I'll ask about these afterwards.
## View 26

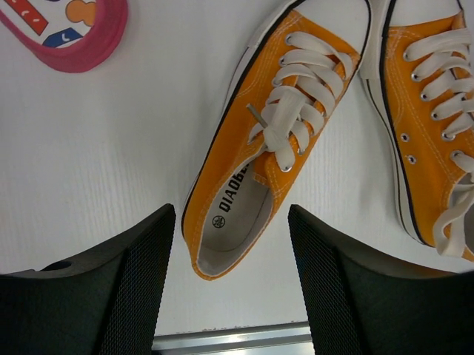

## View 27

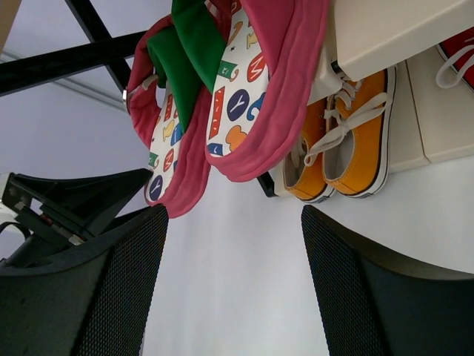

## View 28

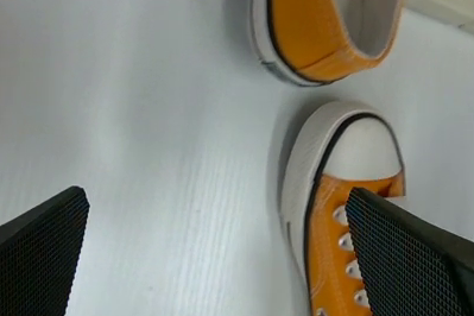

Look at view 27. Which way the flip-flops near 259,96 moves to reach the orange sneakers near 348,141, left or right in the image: right.
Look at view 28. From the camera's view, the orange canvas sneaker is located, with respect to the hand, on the right.
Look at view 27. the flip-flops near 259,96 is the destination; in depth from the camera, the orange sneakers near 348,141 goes closer
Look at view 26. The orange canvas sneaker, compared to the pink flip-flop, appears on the right side in the image.
